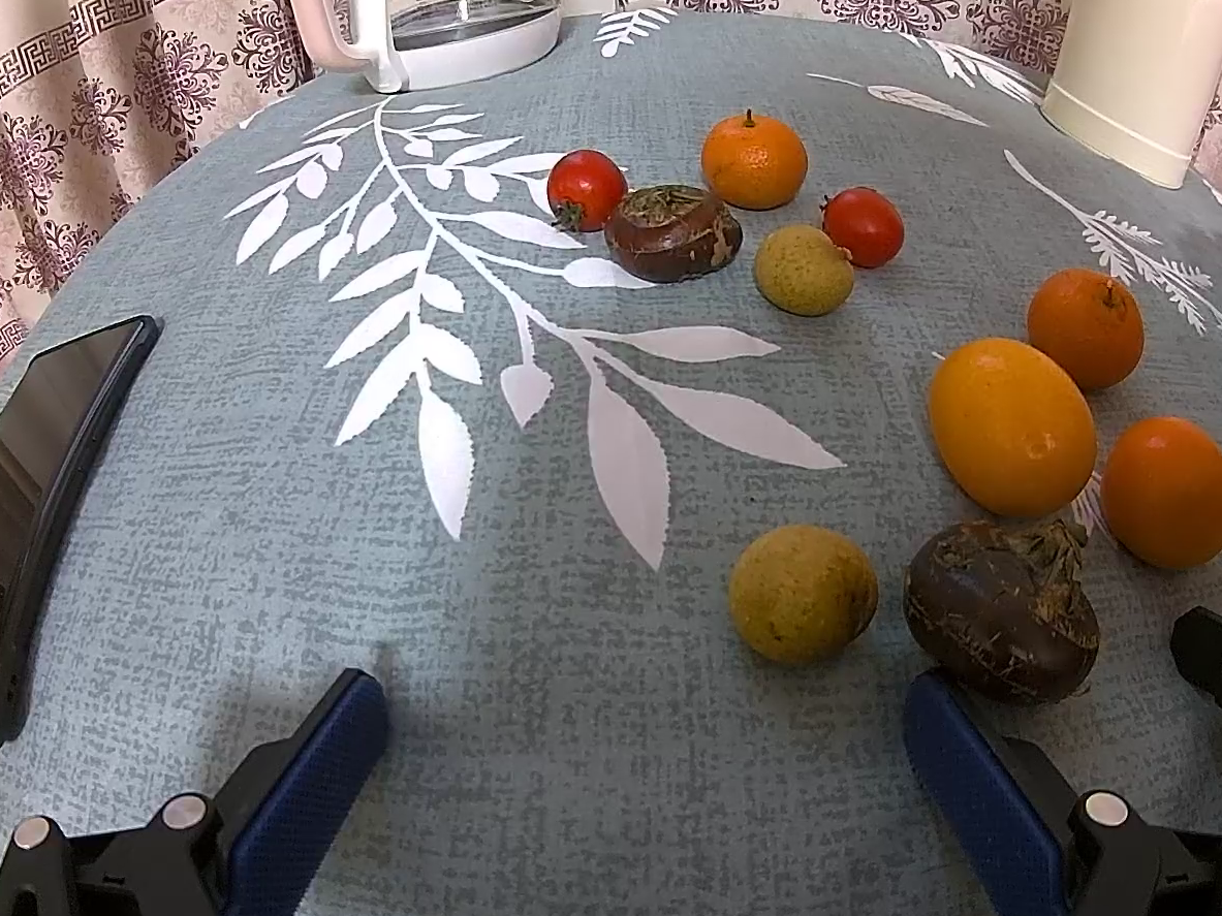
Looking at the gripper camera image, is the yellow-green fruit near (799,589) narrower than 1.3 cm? No.
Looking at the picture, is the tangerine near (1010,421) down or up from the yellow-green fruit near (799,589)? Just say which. Up.
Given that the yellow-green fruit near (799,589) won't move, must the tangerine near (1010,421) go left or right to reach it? Left.
